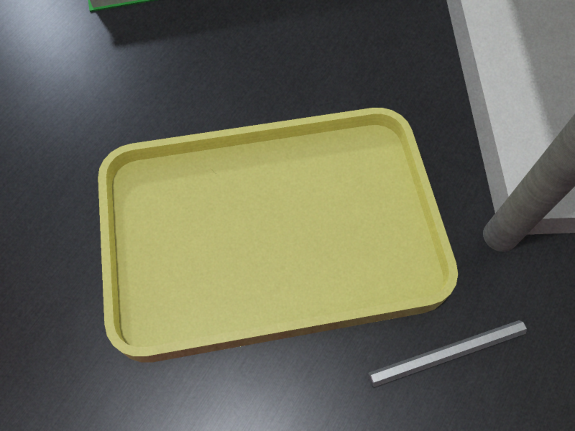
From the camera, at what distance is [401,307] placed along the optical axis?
0.214 meters

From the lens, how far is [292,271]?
229 millimetres

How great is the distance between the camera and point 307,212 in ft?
0.790

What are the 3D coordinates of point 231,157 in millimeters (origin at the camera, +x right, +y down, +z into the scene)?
(-25, -26, 252)

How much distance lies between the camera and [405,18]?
0.962 feet

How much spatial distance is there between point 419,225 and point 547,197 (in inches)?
2.28

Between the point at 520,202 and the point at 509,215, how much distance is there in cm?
1.1

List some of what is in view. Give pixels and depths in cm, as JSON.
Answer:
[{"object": "tray", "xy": [268, 234], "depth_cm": 23.6}]

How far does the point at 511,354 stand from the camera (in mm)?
218

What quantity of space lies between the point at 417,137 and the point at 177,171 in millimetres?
112

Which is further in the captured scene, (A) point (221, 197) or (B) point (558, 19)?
(B) point (558, 19)

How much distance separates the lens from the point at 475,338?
0.216 metres

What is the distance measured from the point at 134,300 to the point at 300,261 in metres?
0.069

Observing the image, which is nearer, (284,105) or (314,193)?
(314,193)

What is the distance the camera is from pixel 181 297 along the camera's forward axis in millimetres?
224

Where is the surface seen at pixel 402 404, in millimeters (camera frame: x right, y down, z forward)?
(43, 71, 210)

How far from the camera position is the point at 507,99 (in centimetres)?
25.1
